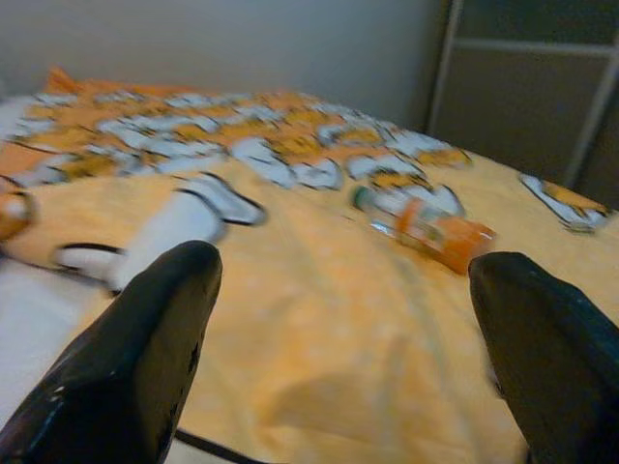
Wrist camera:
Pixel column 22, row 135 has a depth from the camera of 28.1 in.
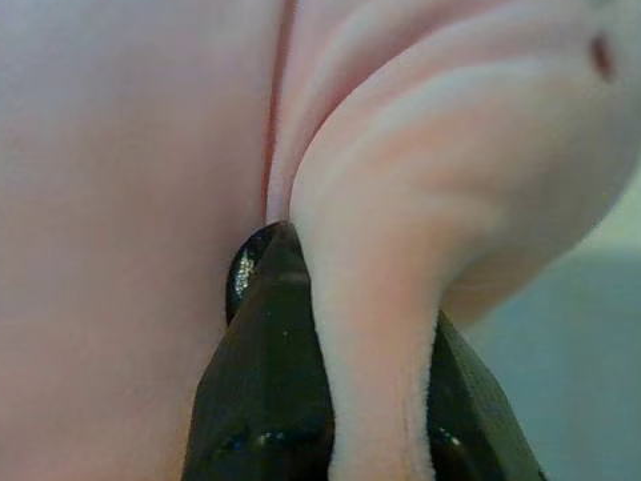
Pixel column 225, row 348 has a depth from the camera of 2.6 in.
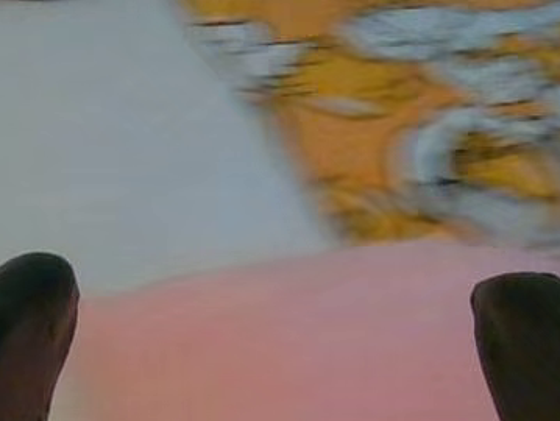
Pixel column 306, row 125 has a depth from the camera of 21.9 in.
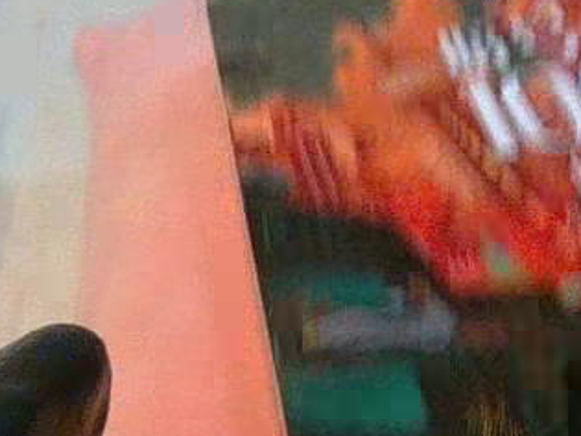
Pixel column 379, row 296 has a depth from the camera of 5.4 in.
